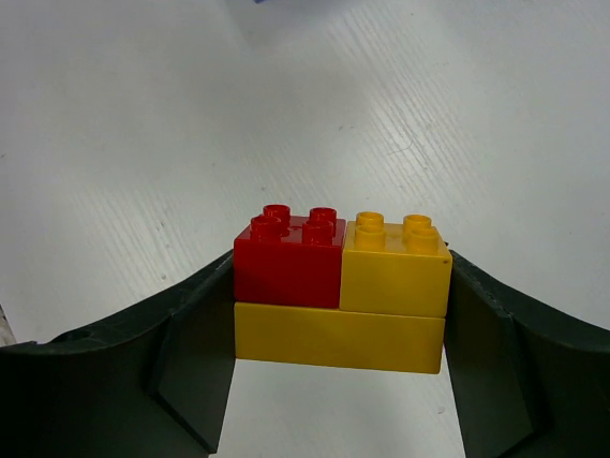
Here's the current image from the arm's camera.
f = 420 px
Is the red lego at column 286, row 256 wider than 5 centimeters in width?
nope
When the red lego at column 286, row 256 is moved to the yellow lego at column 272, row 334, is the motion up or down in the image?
down
